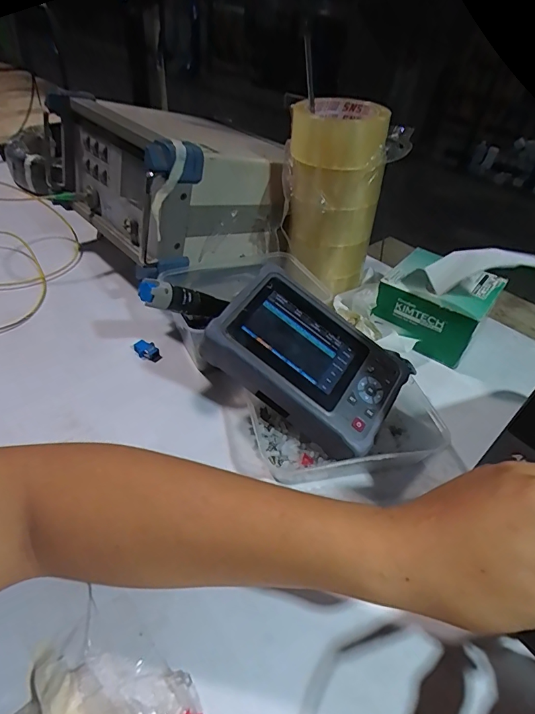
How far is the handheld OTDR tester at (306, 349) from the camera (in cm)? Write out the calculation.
Opposite edges: (209, 322), (374, 443)
Actual size ≈ 18.7 cm
Size in pixels = √((374 - 209)² + (443 - 322)²) = 205 px
Focal length ≈ 420 px
Depth = focal length · actual size / size in pixels = 420 · 18.7 / 205 = 38.3 cm
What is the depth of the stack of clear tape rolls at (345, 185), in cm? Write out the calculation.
Opposite edges: (352, 99), (332, 294)
Actual size ≈ 24.2 cm
Size in pixels = √((352 - 332)² + (294 - 99)²) = 196 px
Depth = focal length · actual size / size in pixels = 420 · 24.2 / 196 = 51.9 cm
